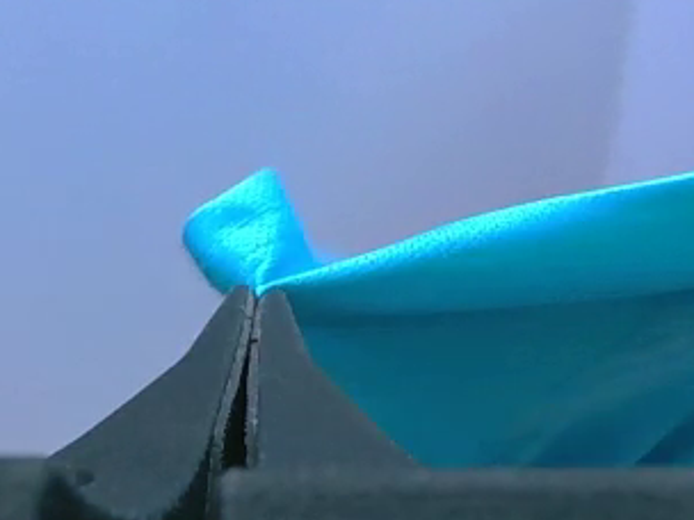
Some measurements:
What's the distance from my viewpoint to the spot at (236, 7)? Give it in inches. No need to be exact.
Relative to the camera, the spot at (236, 7) sits at a depth of 28 inches.

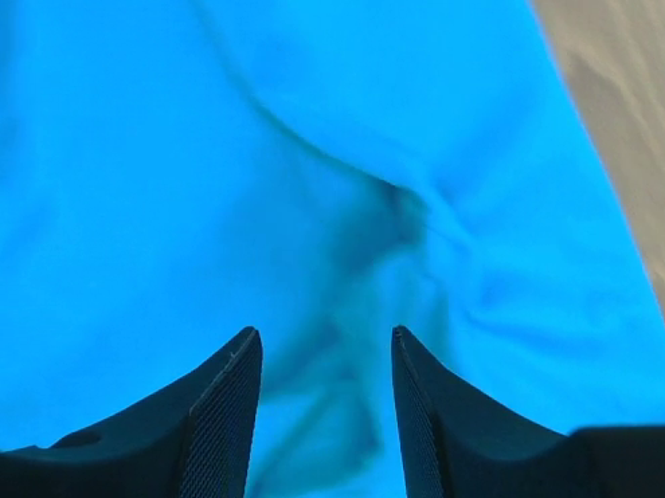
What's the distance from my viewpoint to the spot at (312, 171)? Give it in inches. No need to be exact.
Relative to the camera, the spot at (312, 171) sits at a depth of 8 inches.

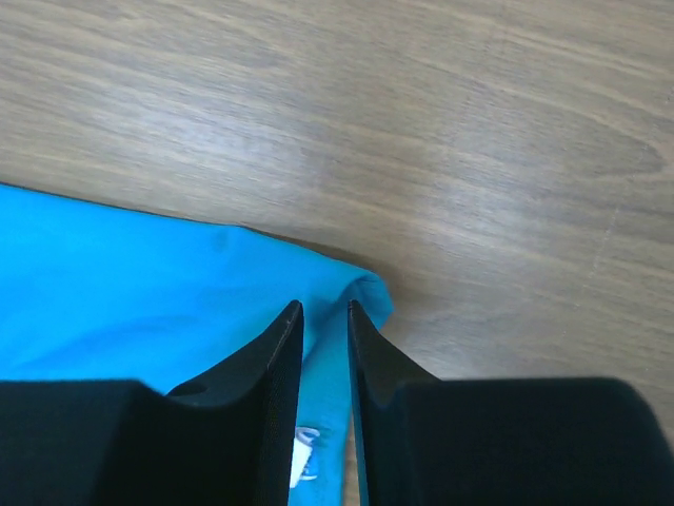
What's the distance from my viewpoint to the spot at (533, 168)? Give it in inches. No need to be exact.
Relative to the camera, the spot at (533, 168) sits at a depth of 6 inches.

